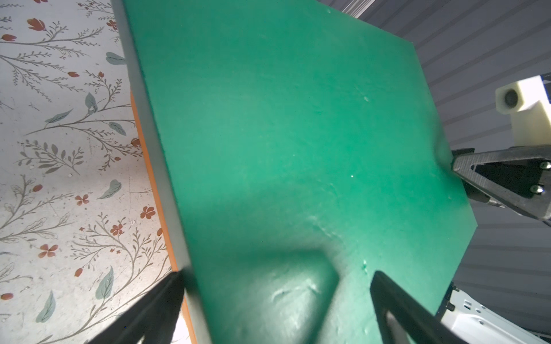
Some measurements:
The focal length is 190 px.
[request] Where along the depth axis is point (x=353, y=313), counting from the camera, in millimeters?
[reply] From where the picture was taken, point (x=353, y=313) is about 103mm away.
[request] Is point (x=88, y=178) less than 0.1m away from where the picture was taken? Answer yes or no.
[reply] no
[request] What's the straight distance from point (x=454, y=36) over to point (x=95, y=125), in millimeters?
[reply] Taking depth into account, point (x=454, y=36) and point (x=95, y=125) are 823mm apart.
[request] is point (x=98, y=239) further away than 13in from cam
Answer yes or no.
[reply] no
